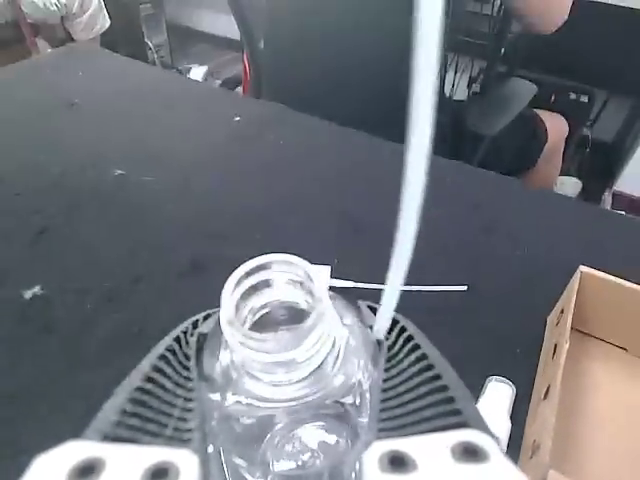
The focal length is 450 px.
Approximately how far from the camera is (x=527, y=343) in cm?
29.7

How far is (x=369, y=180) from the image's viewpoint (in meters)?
0.411

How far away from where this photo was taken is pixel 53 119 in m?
0.481

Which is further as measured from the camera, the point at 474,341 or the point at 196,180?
the point at 196,180

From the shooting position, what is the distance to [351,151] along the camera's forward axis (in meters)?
0.444

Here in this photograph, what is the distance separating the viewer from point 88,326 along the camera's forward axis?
0.294 m

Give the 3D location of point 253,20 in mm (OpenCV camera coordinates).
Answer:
(-101, -364, 775)

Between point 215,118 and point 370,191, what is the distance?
0.647 feet

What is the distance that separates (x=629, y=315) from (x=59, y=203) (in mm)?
426

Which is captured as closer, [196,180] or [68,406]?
[68,406]

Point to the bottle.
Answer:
(285, 345)

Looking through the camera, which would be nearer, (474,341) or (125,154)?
(474,341)

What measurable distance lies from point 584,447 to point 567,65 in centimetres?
141.1

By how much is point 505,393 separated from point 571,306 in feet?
0.208

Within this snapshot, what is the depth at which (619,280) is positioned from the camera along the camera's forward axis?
10.89 inches

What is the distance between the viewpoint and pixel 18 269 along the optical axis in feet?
1.081

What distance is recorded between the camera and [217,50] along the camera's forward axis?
6.948 ft

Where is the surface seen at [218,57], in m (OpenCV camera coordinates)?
(-0.427, -0.802, 2.063)
